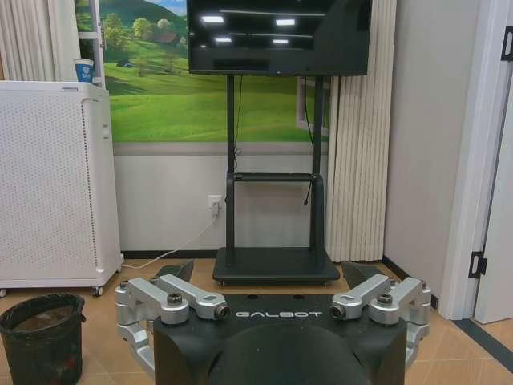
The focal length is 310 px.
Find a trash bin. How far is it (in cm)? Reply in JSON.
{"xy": [33, 365], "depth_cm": 93.7}
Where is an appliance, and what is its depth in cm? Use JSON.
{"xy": [59, 233], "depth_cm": 151.9}
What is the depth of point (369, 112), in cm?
184.5
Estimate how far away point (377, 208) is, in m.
1.953
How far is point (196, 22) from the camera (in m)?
1.593
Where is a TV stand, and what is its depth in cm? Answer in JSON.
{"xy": [239, 265], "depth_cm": 179.7}
